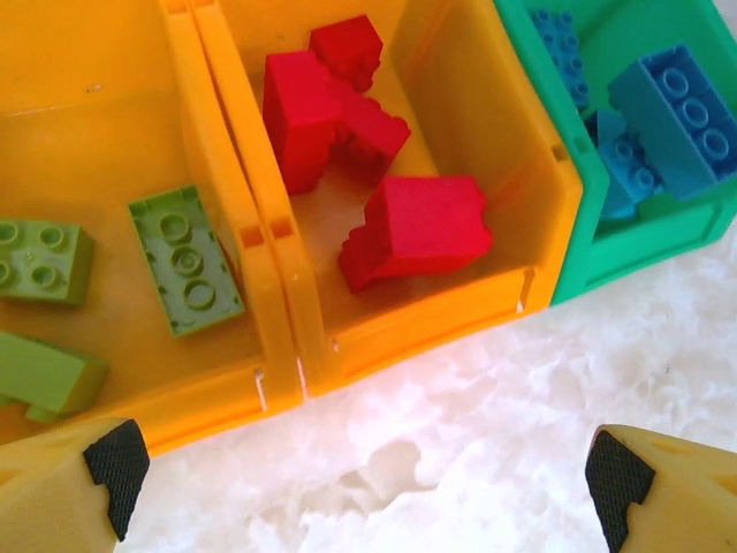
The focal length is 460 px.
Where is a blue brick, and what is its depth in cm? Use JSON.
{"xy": [682, 120], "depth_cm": 19.3}
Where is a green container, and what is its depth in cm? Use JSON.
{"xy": [620, 31], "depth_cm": 25.6}
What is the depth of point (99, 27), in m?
0.18
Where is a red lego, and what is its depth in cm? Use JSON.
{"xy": [349, 46], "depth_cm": 22.0}
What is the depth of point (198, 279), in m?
0.20
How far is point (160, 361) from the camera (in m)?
0.20
